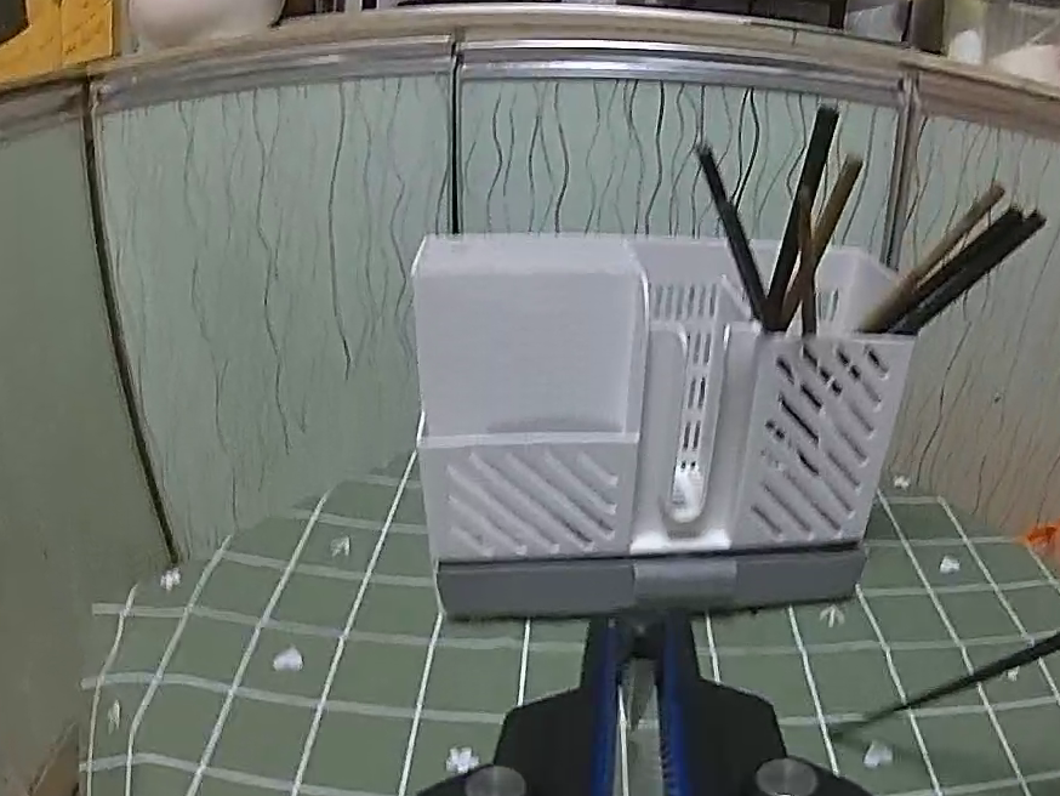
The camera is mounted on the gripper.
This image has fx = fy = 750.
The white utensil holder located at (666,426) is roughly 16.6 centimeters across.
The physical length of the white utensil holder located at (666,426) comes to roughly 23.7 centimeters.
